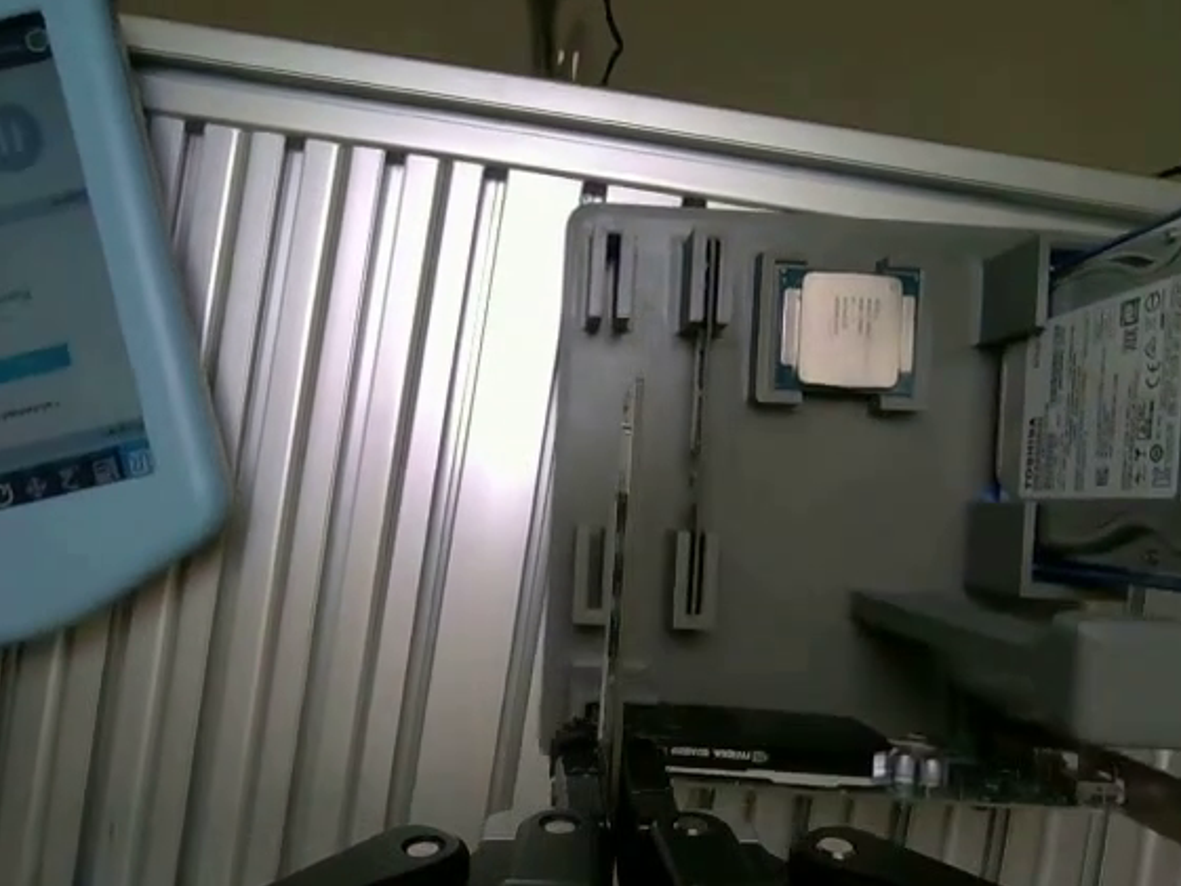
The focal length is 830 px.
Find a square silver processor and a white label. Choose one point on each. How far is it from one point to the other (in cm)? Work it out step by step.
Square silver processor: at (845, 323), depth ≈ 30.3 cm
White label: at (1108, 360), depth ≈ 25.0 cm
Gap across the image ≈ 6.6 cm
Depth gap = 30.3 - 25.0 = 5.3 cm
Straight-line distance = √(gap across the image² + depth gap²) = √(6.6² + 5.3²) = 8.5 cm
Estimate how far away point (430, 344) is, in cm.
32.4
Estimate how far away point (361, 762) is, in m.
0.328
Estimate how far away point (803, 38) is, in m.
1.191
